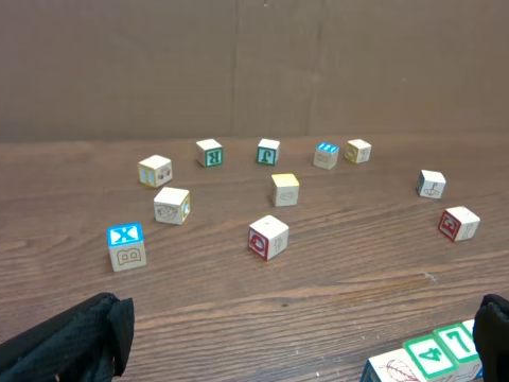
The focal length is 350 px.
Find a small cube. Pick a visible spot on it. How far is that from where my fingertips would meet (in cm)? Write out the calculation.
Where the fingertips would meet: pixel (287, 314), depth ≈ 9.5 cm
Small cube: pixel (269, 231), depth ≈ 35.1 cm
Ahead = object depth − fingertip depth = 35.1 − 9.5 = 25.6 cm
Right of the fingertips ≈ -2.1 cm
Down from the fingertips ≈ 0.6 cm
Total distance = √(ahead² + right² + down²) = √(25.6² + (-2.1)² + 0.6²) = 25.7 cm
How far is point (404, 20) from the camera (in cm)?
62.8
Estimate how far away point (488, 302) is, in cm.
8.7
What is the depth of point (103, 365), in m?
0.085
